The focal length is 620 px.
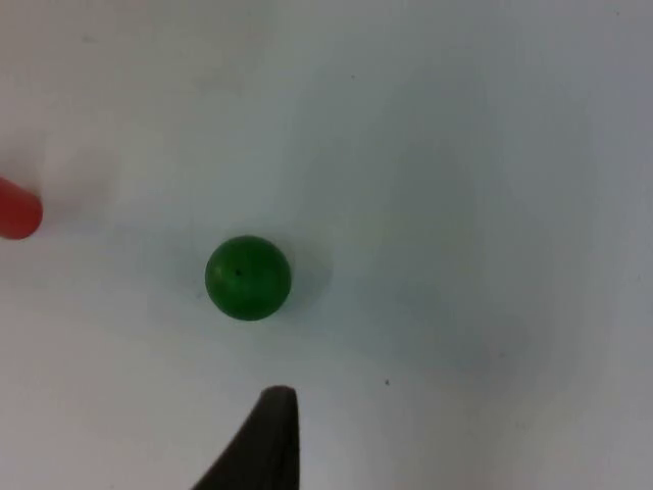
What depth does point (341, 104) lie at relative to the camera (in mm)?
369

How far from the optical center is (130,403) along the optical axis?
337 millimetres

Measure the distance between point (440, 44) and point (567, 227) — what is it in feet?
0.433

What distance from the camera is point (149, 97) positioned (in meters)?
0.372

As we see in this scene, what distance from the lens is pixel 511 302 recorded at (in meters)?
0.344

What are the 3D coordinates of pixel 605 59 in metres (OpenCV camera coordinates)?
(0.166, -0.120, 0.371)

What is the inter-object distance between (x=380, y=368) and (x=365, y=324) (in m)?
0.025

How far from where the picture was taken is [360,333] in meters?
0.343

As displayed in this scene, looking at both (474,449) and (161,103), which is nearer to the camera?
(474,449)

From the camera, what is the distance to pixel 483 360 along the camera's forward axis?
338mm

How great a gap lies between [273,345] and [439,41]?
0.676ft

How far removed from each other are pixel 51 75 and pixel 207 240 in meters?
0.141

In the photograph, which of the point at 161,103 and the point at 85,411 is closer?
the point at 85,411

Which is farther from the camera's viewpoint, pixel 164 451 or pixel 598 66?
pixel 598 66

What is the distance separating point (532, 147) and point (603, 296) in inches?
3.66

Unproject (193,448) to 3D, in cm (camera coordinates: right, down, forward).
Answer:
(-7.0, 9.9, 33.2)

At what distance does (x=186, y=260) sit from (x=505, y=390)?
0.189 metres

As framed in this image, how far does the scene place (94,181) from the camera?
0.362 metres

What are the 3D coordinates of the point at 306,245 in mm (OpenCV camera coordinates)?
(-11, -10, 353)

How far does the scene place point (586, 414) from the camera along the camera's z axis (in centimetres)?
33.2

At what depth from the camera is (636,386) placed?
334 millimetres
